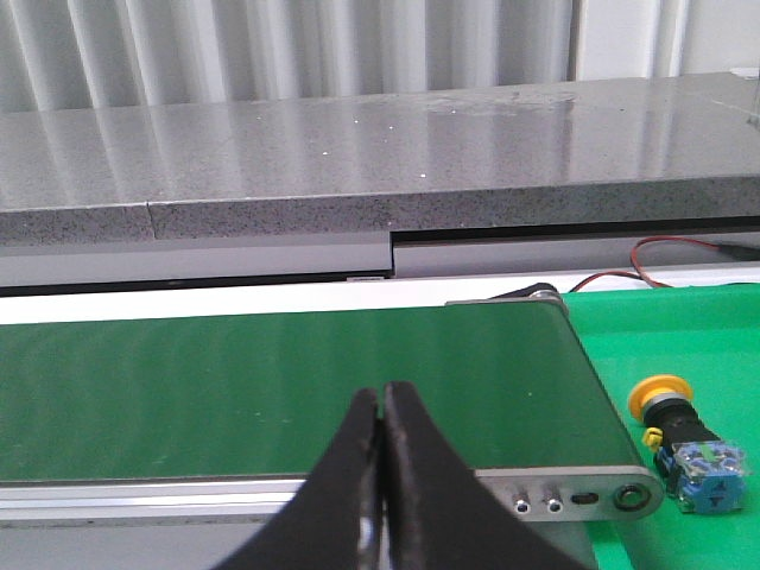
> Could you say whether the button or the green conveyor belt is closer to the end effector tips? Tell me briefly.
closer: the green conveyor belt
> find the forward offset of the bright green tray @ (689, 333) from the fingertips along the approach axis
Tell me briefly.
Around 322 mm to go.
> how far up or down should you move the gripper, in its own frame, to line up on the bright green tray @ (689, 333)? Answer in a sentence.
Move the gripper 138 mm down.
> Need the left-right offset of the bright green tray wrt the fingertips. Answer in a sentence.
I'd say 241 mm right.
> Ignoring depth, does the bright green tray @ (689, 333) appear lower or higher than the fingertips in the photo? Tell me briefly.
In the photo, the bright green tray @ (689, 333) appears higher than the fingertips.
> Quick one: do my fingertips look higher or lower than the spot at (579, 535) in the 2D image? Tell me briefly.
In the 2D image, the fingertips appear higher than the spot at (579, 535).
